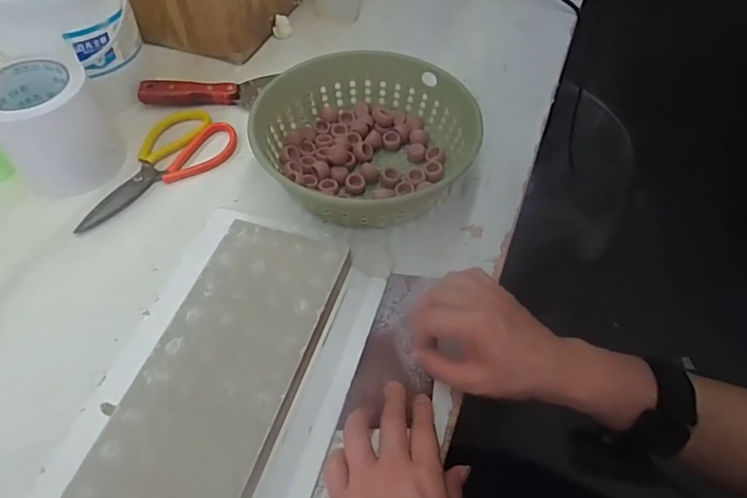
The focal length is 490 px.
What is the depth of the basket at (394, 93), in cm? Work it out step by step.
Endpoints: (247, 134), (483, 134)
Physical size: about 26.1 cm
Apparent size = 483 - 247 = 236 px
Depth = focal length * physical size / apparent size = 490 * 26.1 / 236 = 54.2 cm
